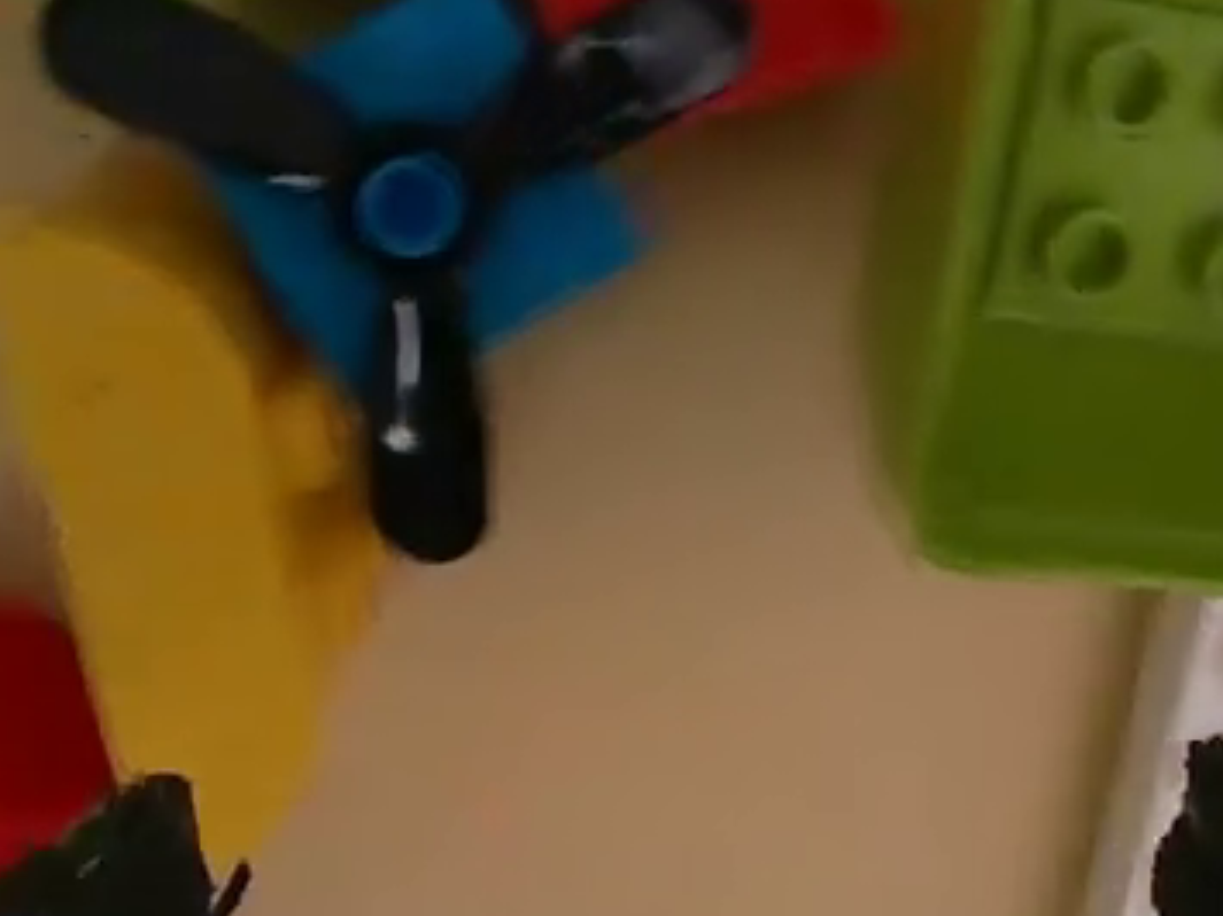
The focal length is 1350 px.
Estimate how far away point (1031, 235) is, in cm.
13.4
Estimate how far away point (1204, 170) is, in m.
0.134
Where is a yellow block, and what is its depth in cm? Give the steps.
Pixel: (184, 442)
Endpoints: (60, 544), (354, 458)
Span in the image = √((354 - 60)² + (544 - 458)²) = 306 px
True span ≈ 2.7 cm
Depth = focal length · true span / span in the image = 1350 · 2.7 / 306 = 11.9 cm
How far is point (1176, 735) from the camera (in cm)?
16.1
